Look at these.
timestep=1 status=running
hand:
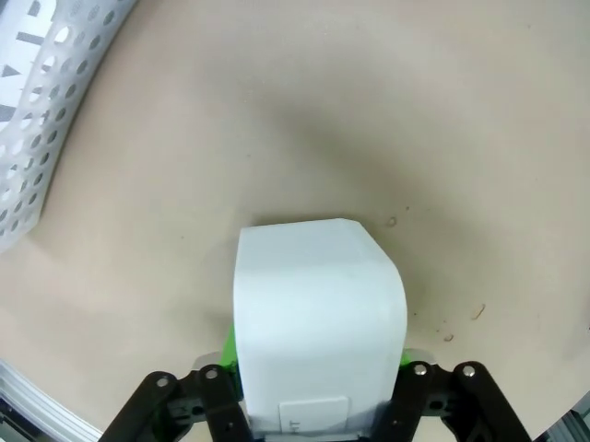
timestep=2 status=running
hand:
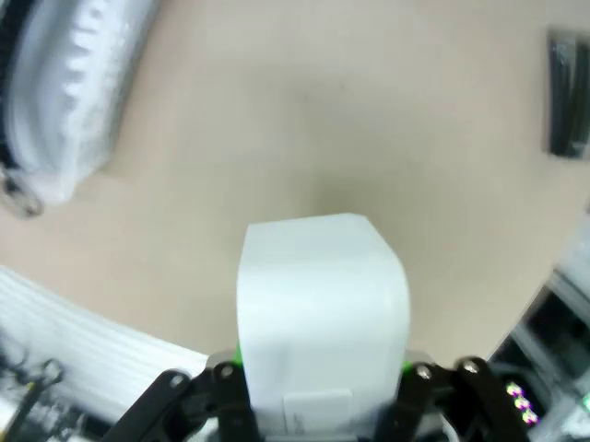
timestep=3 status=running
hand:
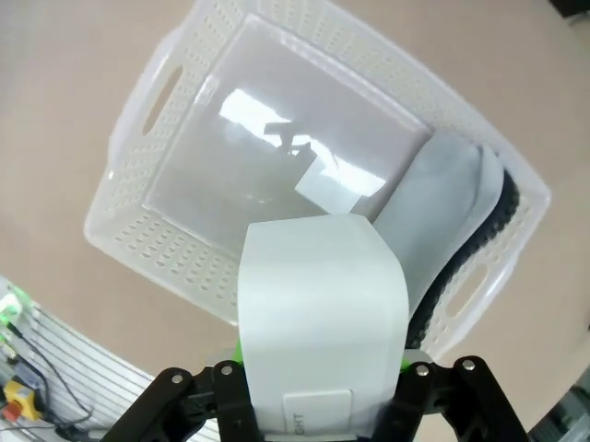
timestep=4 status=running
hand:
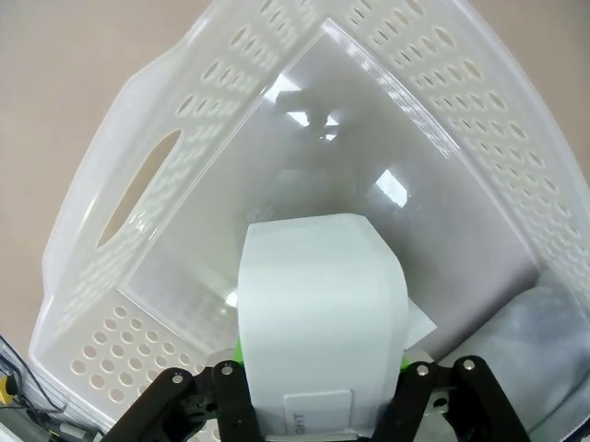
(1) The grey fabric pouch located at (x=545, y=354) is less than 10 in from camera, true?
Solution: yes
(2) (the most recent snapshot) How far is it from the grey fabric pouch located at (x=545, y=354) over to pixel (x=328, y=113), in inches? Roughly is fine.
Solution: 6
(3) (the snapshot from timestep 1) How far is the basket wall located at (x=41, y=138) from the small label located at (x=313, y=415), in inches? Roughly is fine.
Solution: 6
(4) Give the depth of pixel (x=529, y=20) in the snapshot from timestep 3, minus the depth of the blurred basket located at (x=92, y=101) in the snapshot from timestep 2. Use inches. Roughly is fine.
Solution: 2
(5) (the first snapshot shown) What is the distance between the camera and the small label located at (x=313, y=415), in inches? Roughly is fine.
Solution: 4
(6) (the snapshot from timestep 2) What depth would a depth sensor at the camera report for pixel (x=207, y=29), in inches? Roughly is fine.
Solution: 8
